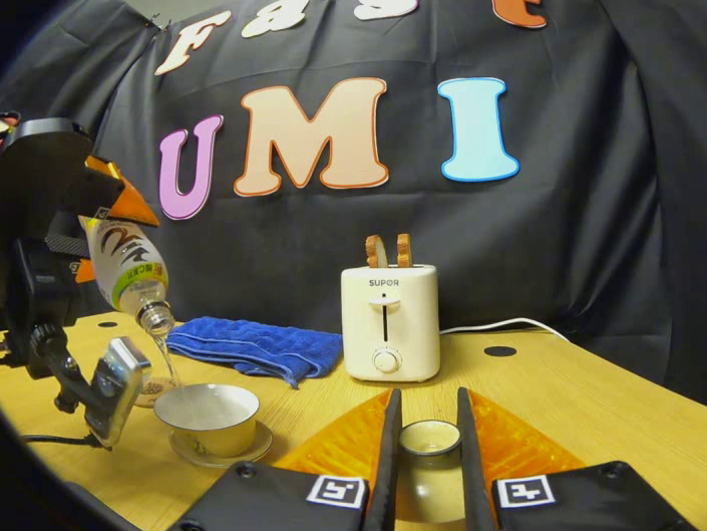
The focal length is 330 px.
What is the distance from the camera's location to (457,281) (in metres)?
0.645

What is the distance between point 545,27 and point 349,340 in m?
1.034

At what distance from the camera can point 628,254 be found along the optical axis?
507 millimetres

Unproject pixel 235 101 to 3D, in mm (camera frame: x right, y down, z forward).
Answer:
(-365, -502, 761)

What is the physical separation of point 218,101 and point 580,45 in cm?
104.8

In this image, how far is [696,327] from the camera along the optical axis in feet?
1.142

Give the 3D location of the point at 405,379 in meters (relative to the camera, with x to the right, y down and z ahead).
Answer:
(0.063, 0.173, 0.399)

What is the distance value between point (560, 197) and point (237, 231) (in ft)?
2.549

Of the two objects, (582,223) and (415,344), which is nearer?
(415,344)

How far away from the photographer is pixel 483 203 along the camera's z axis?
62.9cm

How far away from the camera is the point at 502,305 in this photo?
626 mm

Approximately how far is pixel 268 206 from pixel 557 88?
0.789m

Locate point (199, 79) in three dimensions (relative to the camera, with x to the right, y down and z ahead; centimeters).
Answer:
(-56.3, -66.1, 81.2)

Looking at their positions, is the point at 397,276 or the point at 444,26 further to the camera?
the point at 444,26

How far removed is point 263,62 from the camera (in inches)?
29.33

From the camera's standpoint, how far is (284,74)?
0.724 m

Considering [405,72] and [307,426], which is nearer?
[307,426]

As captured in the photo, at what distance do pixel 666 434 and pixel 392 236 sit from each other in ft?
2.108

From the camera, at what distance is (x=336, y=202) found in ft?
2.372

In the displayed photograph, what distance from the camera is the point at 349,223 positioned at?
722mm

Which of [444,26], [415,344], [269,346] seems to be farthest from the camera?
[444,26]

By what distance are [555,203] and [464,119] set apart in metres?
0.299

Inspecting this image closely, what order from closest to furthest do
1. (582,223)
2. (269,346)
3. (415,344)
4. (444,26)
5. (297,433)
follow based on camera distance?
(297,433), (415,344), (269,346), (582,223), (444,26)
